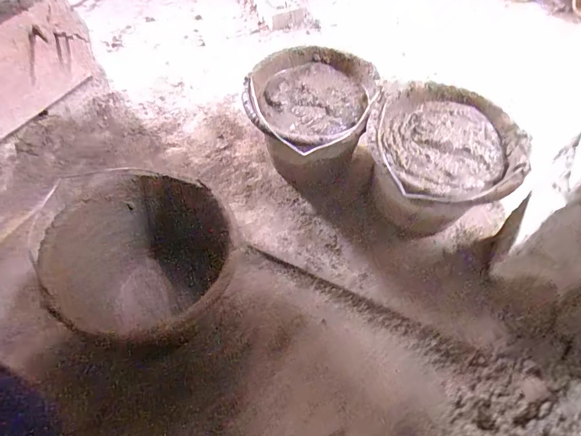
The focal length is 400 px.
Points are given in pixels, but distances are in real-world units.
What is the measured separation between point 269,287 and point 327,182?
0.724 feet

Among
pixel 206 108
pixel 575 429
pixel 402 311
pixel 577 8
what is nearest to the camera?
pixel 575 429

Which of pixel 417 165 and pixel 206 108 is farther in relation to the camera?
pixel 206 108

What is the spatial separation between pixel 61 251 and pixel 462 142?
0.604 metres

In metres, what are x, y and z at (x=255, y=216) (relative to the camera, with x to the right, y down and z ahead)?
(-0.062, -0.003, 0.700)

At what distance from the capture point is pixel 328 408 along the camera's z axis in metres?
0.545

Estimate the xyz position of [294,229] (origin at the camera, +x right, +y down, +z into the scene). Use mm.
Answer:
(7, 19, 680)

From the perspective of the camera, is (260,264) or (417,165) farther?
(260,264)

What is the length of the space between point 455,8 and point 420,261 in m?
0.772

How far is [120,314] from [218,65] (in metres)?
0.600

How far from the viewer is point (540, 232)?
0.470 meters

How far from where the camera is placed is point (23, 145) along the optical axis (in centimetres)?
73.0

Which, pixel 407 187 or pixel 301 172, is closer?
pixel 407 187

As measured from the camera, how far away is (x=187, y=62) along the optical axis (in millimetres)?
978

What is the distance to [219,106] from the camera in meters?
0.860

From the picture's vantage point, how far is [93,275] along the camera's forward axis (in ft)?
1.952

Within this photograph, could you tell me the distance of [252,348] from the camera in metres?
0.590

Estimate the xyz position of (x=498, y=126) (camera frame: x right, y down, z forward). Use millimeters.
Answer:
(329, -145, 628)

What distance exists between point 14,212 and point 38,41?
0.971 feet

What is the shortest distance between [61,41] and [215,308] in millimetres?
548

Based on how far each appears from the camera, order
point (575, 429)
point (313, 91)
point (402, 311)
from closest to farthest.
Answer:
1. point (575, 429)
2. point (402, 311)
3. point (313, 91)

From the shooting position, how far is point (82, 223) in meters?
0.556

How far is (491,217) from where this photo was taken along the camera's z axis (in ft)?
2.254
